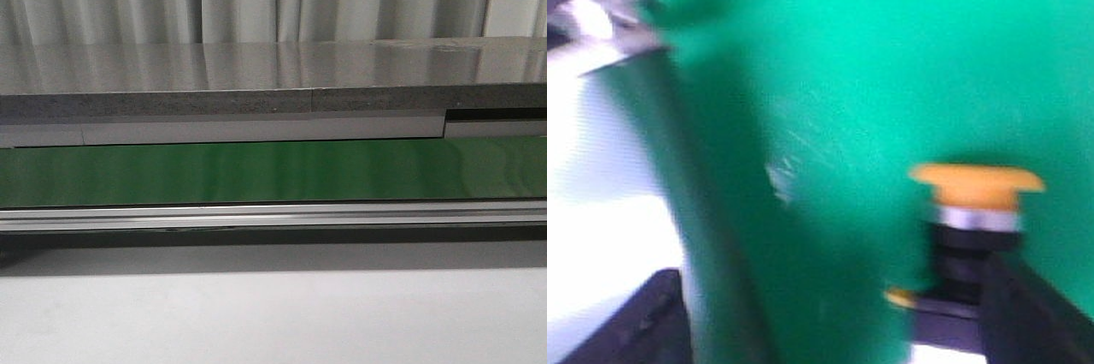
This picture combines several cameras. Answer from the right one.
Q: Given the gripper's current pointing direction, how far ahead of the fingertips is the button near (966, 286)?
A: ~8 centimeters
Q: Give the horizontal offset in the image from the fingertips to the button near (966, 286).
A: 4 centimeters to the right
